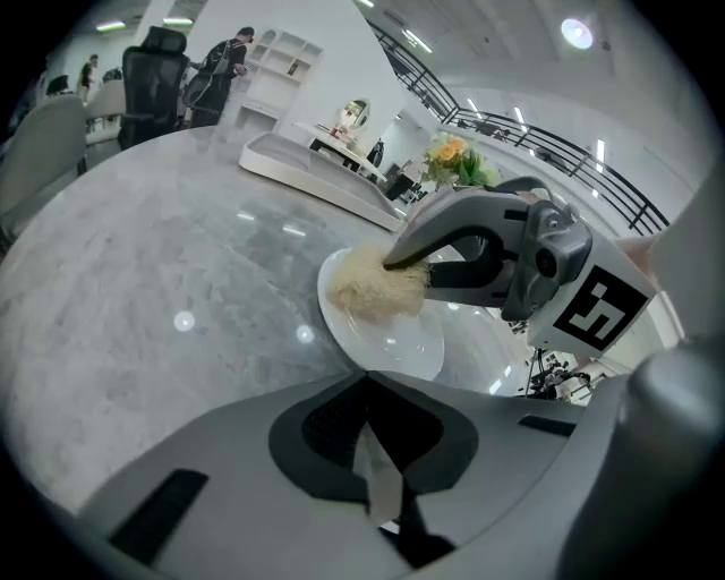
**Quick check: how far is the point at [209, 252] from the scrubber at pixel [372, 289], in centimetres? A rough figure will do. Return JSON.**
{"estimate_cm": 12}

**Is the scrubber at pixel [372, 289] less than 5.8 centimeters from the camera? Return JSON.**
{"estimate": false}

**Along the camera's depth axis, how much farther is the point at [454, 290] than the point at [209, 252], in centimetres? A rough figure will do. Return JSON.**
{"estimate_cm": 4}

